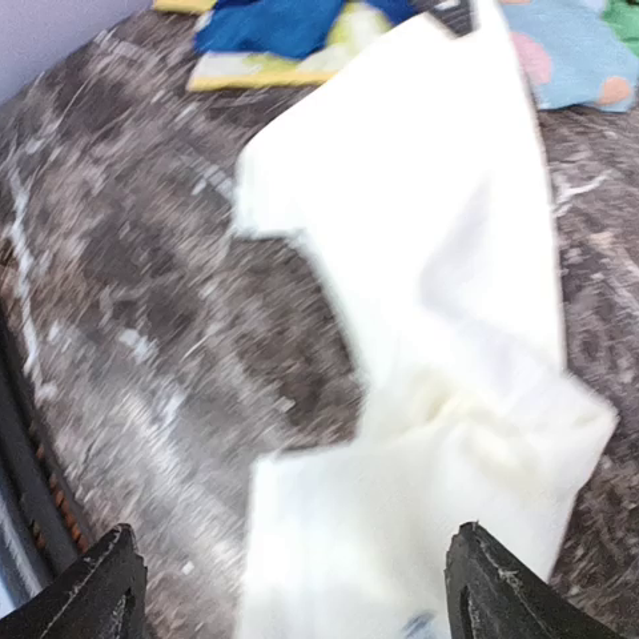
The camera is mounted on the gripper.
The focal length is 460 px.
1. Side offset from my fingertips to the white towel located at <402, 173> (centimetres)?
For the white towel located at <402, 173>: 5.9 cm right.
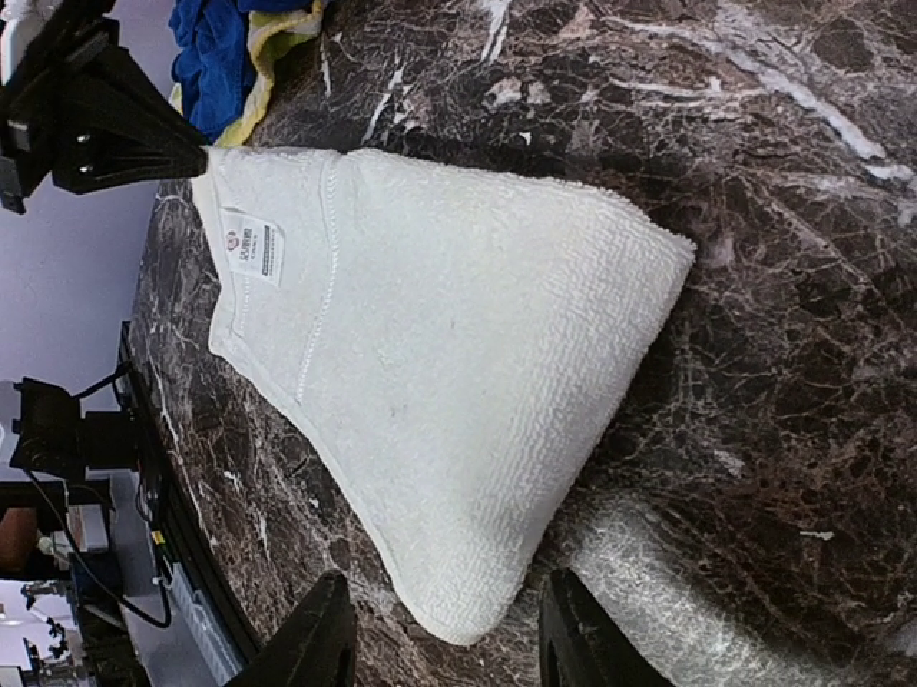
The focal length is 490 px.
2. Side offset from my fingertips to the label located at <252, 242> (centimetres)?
For the label located at <252, 242>: 9.4 cm left.
